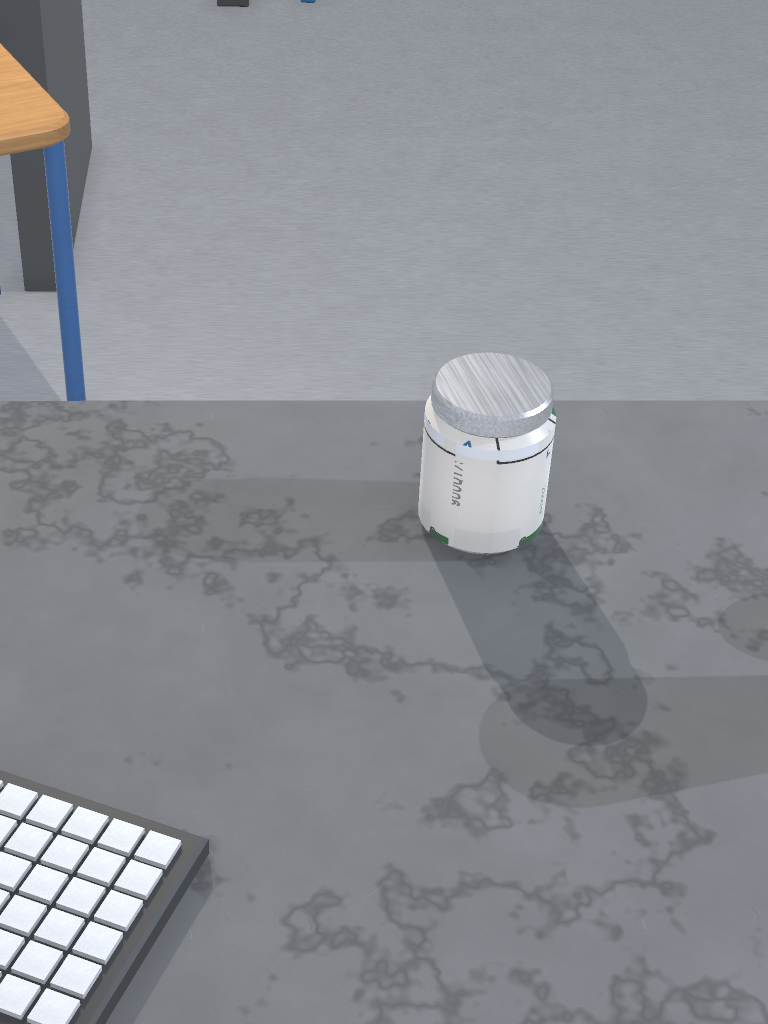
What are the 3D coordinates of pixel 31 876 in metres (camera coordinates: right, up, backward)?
(-0.160, -0.165, -0.739)

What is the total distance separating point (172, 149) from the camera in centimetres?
313.3

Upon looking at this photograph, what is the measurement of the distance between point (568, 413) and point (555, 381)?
1.467 metres

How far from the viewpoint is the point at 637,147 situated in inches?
126.95

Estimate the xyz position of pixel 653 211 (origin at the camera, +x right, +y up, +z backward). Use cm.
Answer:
(49.7, 55.4, -300.9)

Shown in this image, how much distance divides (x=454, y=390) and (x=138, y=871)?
329 millimetres

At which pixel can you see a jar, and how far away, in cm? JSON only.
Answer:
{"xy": [486, 453], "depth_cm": 91.1}

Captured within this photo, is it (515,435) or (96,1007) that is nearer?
(96,1007)

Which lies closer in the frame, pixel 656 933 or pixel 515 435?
pixel 656 933

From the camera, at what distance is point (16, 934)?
71.7 cm

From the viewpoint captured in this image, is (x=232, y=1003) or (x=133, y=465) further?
(x=133, y=465)

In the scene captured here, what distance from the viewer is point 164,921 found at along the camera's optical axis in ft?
2.416

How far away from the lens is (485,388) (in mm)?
923

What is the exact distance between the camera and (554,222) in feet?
9.706

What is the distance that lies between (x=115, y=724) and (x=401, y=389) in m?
1.697

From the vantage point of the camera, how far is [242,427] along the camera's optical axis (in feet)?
3.465

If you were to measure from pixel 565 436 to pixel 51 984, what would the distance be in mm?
516

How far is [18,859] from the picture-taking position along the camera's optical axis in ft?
2.449
